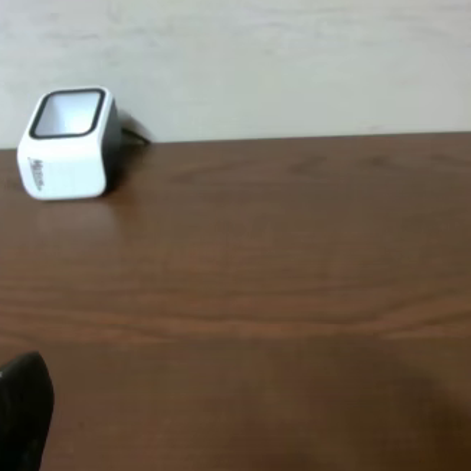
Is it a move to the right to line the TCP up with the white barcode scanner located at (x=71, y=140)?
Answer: no
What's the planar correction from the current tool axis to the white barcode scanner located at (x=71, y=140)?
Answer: left 0.211 m, down 0.058 m
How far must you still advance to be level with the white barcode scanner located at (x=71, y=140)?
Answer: about 0.388 m
